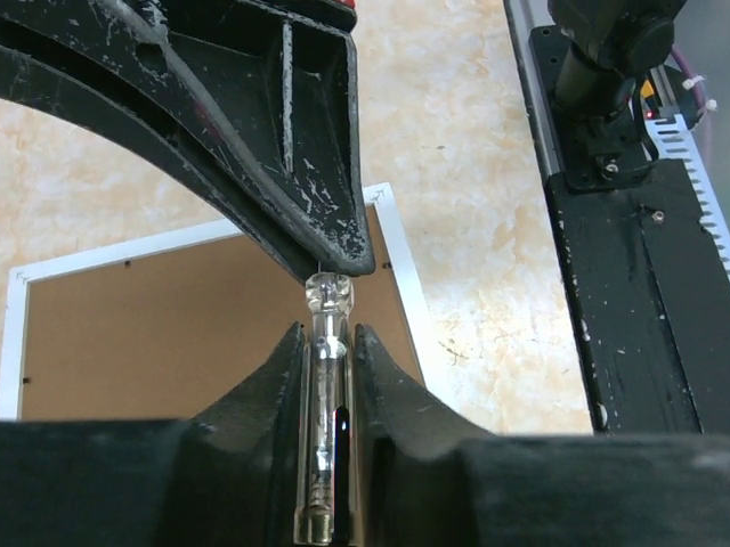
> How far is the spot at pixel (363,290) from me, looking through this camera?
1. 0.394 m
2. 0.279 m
1.
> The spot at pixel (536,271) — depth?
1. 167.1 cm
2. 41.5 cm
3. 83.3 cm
2.
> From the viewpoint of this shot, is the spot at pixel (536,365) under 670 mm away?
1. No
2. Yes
2.
